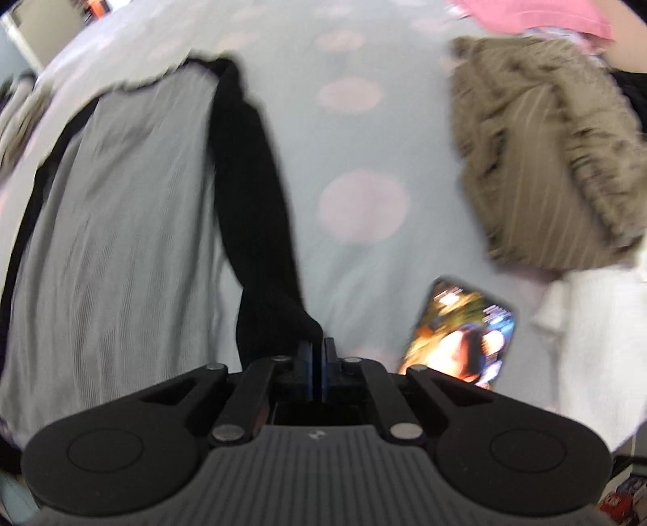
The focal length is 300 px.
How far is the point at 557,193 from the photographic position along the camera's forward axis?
0.166m

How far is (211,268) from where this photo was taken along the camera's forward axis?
235 mm

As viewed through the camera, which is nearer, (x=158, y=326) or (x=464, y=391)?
(x=464, y=391)

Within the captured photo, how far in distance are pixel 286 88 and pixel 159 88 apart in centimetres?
21.7

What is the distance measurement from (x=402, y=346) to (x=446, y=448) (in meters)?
0.160

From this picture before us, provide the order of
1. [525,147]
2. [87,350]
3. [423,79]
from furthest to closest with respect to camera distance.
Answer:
[423,79] > [87,350] > [525,147]

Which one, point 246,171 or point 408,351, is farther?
point 246,171

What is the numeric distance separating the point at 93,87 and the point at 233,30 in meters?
0.318

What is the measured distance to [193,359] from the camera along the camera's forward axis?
0.688 feet

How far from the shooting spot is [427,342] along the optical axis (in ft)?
0.647

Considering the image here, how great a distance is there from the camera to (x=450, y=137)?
26.5 cm

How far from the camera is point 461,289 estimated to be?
20.5cm

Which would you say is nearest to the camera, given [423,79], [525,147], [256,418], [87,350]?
[256,418]

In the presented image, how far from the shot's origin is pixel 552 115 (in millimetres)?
170

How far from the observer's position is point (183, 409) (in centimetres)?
6.1

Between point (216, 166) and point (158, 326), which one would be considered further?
point (216, 166)

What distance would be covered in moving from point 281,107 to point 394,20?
0.318m

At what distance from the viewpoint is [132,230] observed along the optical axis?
0.255 m

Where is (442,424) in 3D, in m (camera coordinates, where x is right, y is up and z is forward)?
(0.028, -0.035, 0.060)

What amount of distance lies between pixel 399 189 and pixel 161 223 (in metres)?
0.217

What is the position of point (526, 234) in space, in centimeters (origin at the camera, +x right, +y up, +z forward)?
(15.1, 2.8, 18.4)

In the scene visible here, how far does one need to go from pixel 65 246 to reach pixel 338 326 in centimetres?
32.3

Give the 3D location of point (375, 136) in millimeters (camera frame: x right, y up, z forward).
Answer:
(52, 131, 269)
